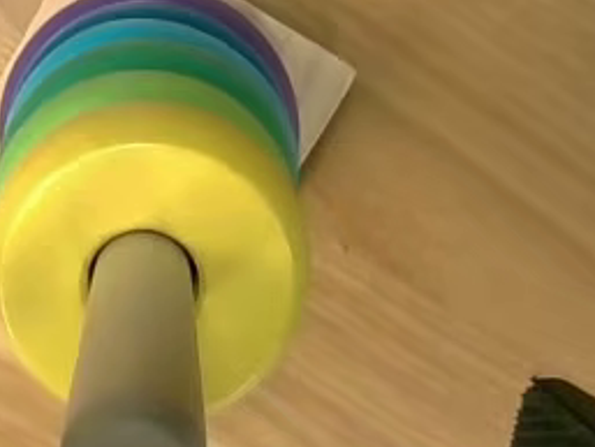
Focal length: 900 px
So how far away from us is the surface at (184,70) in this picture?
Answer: 0.161 m
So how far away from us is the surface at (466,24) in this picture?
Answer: 0.265 m
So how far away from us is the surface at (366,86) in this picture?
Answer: 0.267 m
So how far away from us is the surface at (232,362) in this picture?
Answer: 0.146 m
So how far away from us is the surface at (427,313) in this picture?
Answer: 0.292 m
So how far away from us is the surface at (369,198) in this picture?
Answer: 0.278 m
